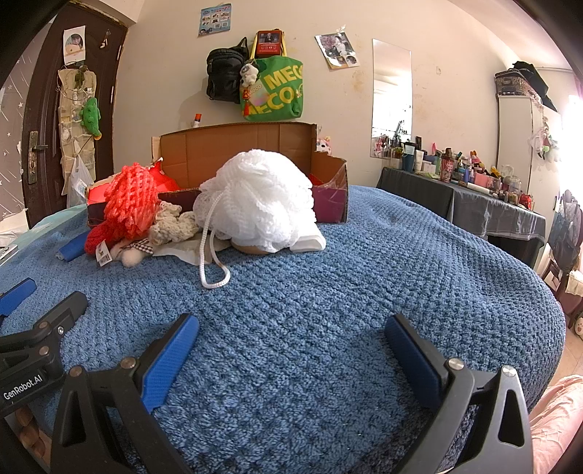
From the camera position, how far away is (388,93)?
1.039 m

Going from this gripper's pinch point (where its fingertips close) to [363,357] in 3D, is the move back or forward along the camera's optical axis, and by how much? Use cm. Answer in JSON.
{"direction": "back", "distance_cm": 4.1}

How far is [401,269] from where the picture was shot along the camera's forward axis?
0.157 meters

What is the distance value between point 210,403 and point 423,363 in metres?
0.080

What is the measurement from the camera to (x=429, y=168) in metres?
1.127

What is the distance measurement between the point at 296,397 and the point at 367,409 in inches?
1.08

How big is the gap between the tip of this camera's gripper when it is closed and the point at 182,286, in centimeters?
7.4

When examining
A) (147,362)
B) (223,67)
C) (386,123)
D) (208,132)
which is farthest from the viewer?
(386,123)

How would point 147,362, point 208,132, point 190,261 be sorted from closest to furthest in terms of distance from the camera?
point 147,362 < point 190,261 < point 208,132

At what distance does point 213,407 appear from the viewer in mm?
64

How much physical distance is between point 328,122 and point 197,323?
132.0 cm

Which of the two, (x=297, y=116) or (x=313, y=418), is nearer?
(x=313, y=418)

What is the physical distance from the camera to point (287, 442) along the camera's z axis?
5.4 cm

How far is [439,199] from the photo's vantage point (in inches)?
29.03

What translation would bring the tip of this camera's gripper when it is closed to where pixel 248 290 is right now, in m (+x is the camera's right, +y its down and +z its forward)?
(-0.027, -0.014, 0.002)

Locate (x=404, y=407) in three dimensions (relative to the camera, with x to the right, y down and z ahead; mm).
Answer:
(44, 59, 63)

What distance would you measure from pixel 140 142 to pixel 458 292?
1619 millimetres

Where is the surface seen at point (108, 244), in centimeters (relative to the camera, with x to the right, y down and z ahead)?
(-17.6, -0.9, 16.1)

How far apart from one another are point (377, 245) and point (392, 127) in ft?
4.425

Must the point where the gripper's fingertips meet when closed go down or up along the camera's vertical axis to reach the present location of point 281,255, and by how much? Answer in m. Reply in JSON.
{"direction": "up", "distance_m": 0.035}

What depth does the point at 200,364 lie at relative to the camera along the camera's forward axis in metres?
0.082

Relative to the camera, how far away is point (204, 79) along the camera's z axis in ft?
3.082

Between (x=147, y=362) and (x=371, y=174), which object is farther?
(x=371, y=174)

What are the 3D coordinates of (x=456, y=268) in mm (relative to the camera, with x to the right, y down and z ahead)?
(144, 14, 157)

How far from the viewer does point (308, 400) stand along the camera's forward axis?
70 millimetres

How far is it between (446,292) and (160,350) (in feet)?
0.560

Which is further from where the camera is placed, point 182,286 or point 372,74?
point 372,74
